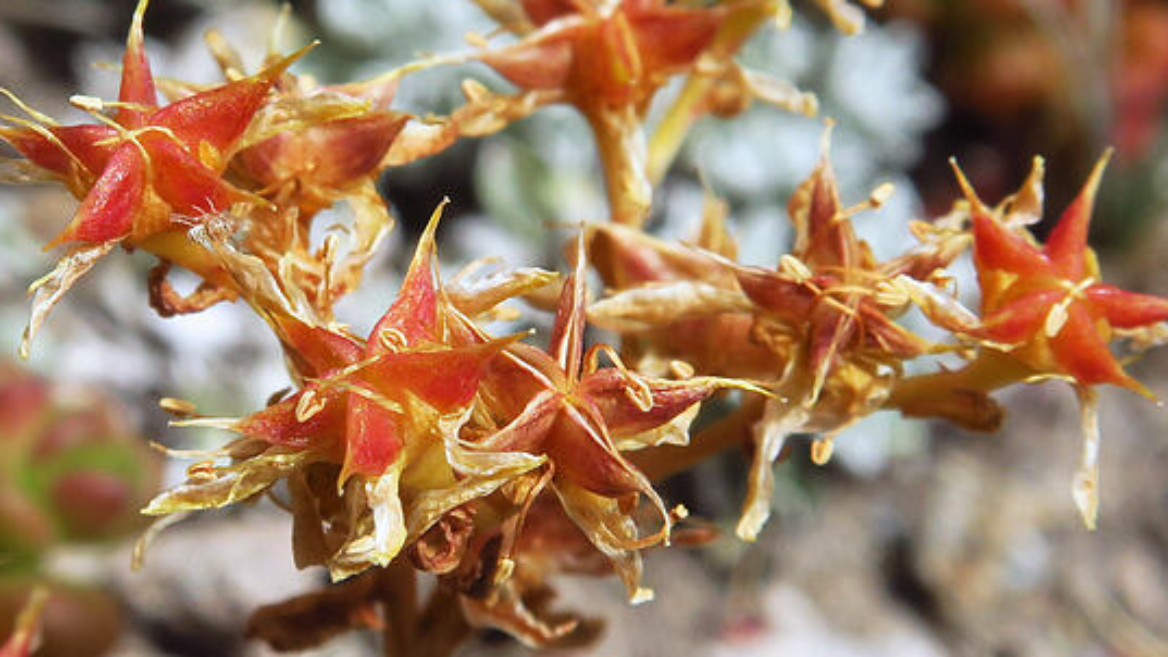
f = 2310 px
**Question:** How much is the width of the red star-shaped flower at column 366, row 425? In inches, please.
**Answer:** Around 0.5 in

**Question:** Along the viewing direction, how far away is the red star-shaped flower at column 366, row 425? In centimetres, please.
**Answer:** Around 7.9 cm

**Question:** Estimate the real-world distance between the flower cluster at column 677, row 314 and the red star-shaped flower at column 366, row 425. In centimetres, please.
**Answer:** Around 1.5 cm

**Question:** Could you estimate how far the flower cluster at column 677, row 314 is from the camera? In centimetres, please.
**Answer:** Around 8.7 cm

